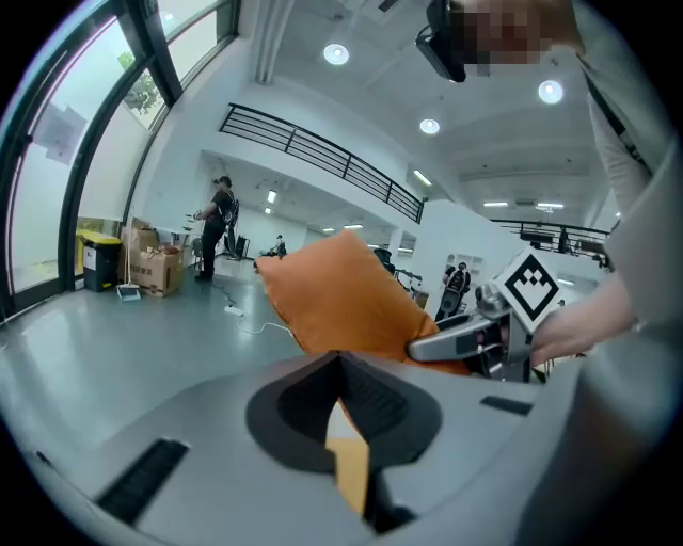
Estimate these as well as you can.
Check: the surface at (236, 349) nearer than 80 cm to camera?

nope

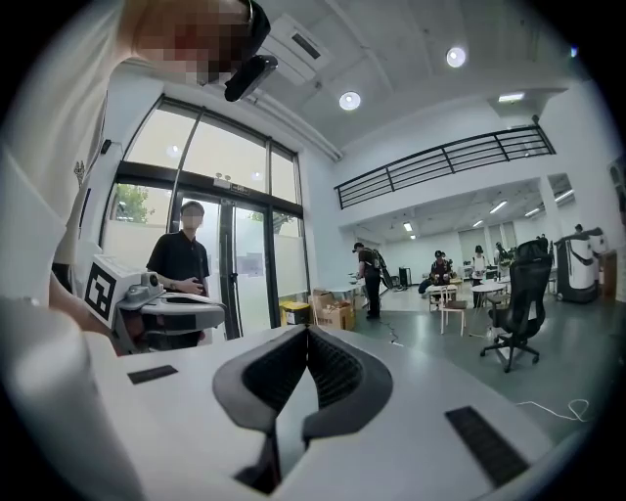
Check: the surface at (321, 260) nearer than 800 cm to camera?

yep

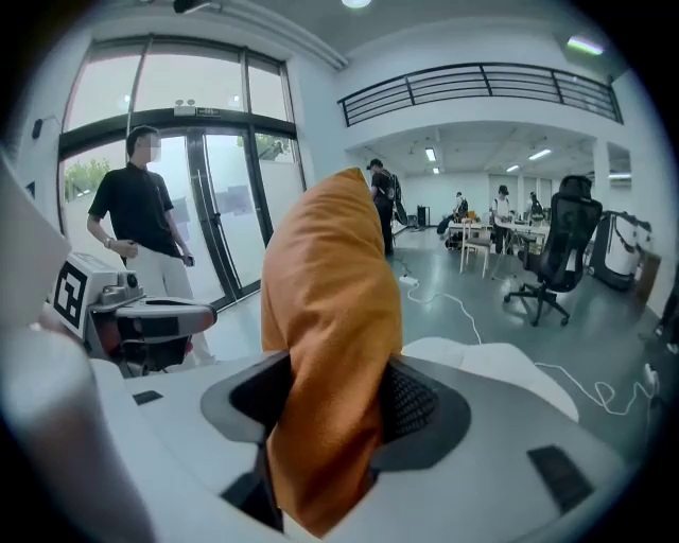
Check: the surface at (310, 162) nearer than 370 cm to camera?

yep

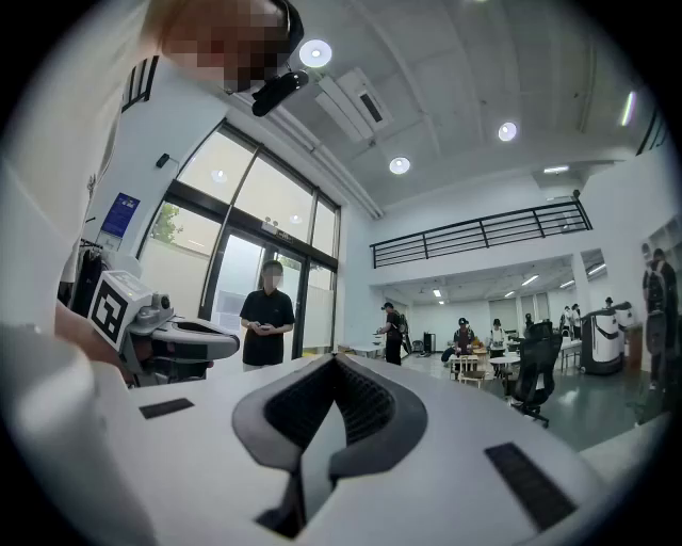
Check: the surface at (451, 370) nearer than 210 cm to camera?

nope

